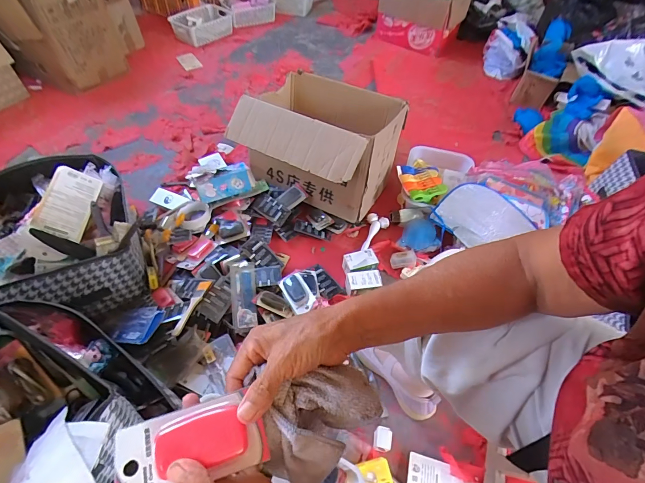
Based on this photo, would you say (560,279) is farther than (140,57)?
No

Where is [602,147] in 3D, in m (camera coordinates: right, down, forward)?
(0.963, -0.324, 1.155)

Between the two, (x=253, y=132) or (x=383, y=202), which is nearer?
(x=253, y=132)

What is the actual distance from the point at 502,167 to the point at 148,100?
135.4 cm

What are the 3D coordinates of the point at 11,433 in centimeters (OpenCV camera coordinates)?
(-40.0, 24.6, 43.1)

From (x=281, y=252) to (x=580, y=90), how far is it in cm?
136.9

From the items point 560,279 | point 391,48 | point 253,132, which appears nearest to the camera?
point 560,279

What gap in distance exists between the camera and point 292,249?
0.942 m

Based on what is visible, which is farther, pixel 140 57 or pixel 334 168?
pixel 140 57

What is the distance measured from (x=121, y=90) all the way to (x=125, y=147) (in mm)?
436

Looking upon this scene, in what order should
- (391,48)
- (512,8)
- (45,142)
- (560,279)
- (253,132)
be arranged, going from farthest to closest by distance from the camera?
(512,8), (391,48), (45,142), (253,132), (560,279)

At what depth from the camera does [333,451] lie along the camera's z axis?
27.7 cm

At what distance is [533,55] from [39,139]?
6.707 ft

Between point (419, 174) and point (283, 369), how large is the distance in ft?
2.899

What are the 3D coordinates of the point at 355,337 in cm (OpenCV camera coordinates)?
(3.0, 8.6, 30.1)

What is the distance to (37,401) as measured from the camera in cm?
47.5

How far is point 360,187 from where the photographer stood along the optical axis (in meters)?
0.886

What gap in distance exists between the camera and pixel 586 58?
1.363 metres

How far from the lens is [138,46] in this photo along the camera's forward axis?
156.6 cm

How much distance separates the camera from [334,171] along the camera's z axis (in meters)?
0.795

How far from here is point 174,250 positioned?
87.6 centimetres

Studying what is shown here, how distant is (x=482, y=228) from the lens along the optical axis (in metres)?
0.916

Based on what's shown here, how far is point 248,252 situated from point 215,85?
896mm
